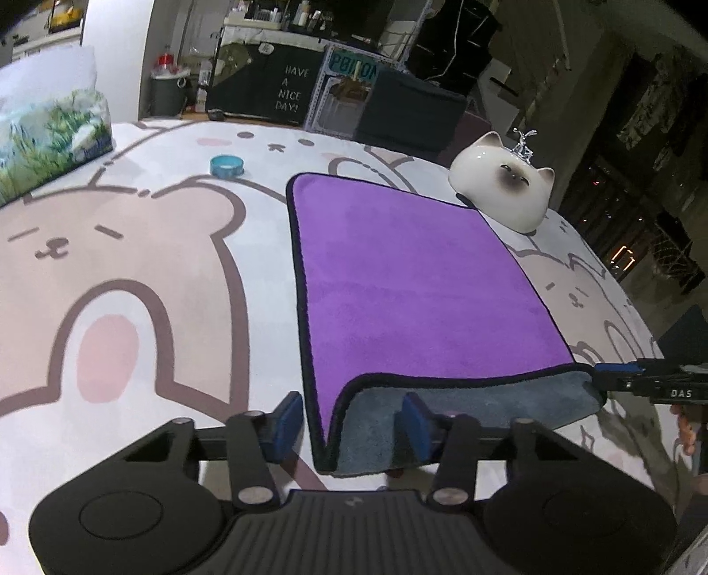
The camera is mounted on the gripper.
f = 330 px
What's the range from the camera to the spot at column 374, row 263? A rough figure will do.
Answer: about 11 inches
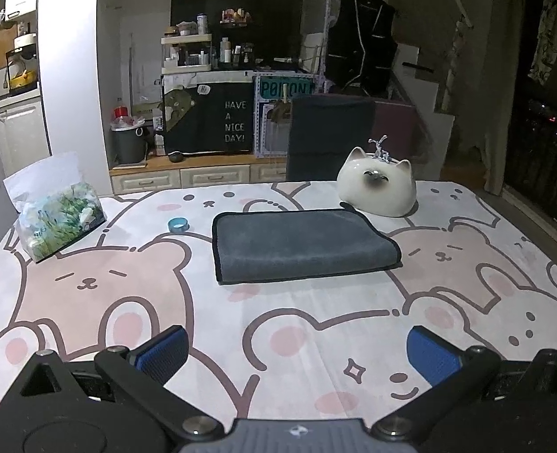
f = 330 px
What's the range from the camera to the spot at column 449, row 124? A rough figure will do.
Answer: about 93 inches
